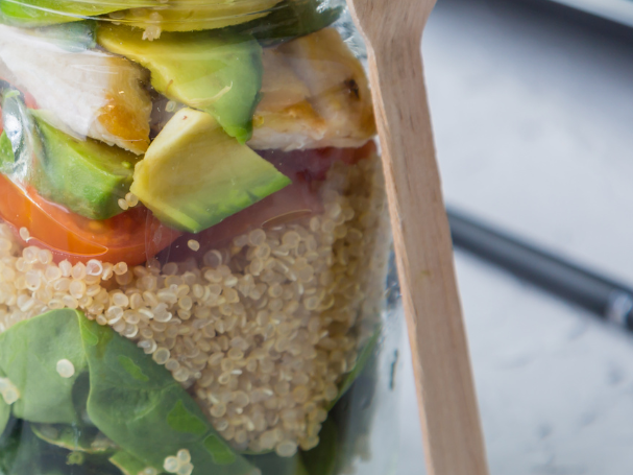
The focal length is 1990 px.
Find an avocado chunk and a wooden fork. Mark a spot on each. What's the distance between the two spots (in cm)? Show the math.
Avocado chunk: at (198, 71), depth ~ 30.6 cm
Wooden fork: at (392, 33), depth ~ 31.3 cm
Offset in the image plane ~ 3.1 cm
Depth offset = 31.3 - 30.6 = 0.7 cm
Total distance = sqrt(offset in the image plane**2 + depth offset**2) = sqrt(3.1**2 + 0.7**2) = 3.2 cm
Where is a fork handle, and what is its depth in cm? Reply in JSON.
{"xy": [440, 359], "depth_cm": 32.7}
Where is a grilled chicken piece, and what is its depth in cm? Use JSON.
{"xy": [73, 81], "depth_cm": 30.9}
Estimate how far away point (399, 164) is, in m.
0.317
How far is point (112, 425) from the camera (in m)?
0.320
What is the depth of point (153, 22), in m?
0.309
